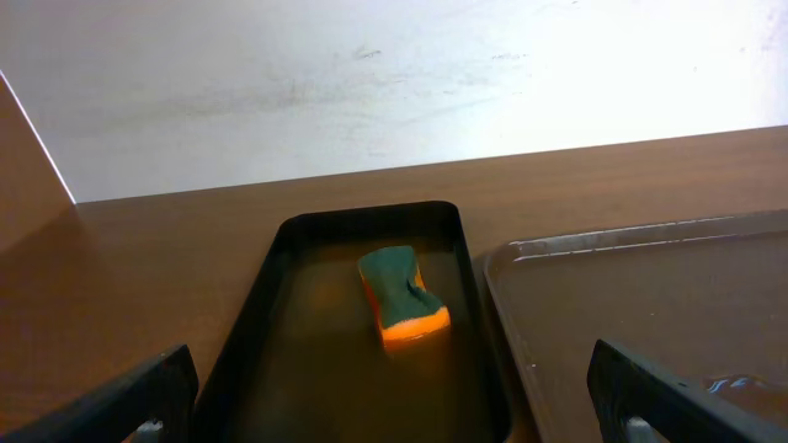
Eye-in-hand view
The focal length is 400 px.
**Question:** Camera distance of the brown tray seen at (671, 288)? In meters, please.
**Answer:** 0.333m

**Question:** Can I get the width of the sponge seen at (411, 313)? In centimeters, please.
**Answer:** 4.8cm

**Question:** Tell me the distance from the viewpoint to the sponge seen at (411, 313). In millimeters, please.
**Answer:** 306mm

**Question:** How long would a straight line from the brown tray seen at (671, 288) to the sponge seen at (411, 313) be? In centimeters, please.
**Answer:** 22.2cm

